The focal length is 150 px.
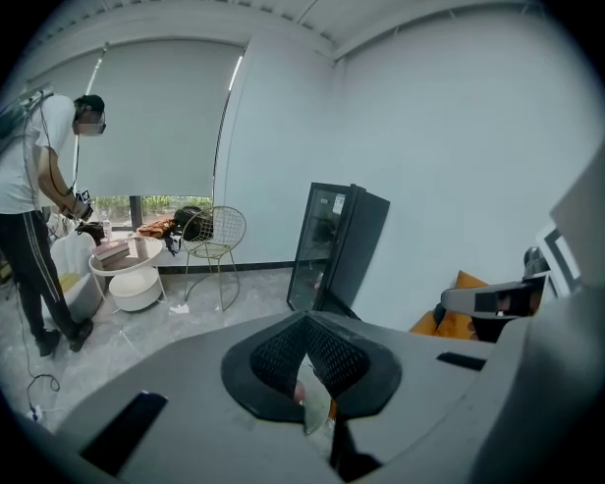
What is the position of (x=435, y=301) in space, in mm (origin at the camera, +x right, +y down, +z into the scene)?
(744, 338, 628)

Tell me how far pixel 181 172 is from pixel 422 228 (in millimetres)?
1915

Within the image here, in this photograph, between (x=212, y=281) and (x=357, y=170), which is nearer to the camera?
(x=357, y=170)

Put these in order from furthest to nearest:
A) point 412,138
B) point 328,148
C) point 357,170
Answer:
point 328,148 → point 357,170 → point 412,138

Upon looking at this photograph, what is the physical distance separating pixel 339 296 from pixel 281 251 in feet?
3.059

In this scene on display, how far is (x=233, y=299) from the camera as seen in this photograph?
45.51 inches

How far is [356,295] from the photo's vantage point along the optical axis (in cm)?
110.8

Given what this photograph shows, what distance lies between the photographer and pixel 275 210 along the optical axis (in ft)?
4.870

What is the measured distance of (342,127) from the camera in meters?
1.200

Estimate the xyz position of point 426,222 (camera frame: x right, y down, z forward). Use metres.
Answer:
(0.707, -0.111, 0.693)

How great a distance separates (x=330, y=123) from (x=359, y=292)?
5.584 ft

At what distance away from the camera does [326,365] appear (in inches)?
3.09

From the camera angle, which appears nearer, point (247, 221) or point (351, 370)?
point (351, 370)

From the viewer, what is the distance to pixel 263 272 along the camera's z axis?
163.1 centimetres

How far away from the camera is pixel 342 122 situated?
119.2 cm

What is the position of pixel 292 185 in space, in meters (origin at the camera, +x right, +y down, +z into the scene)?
(-0.105, -0.582, 1.446)

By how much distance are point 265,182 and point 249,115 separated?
2.109ft

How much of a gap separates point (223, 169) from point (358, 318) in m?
1.738

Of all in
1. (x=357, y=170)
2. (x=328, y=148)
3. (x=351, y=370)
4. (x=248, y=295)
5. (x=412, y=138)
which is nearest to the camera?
(x=351, y=370)

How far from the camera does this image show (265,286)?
1.423 m

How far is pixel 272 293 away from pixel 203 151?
57.62 inches

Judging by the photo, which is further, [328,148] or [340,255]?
[328,148]

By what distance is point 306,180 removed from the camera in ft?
4.882
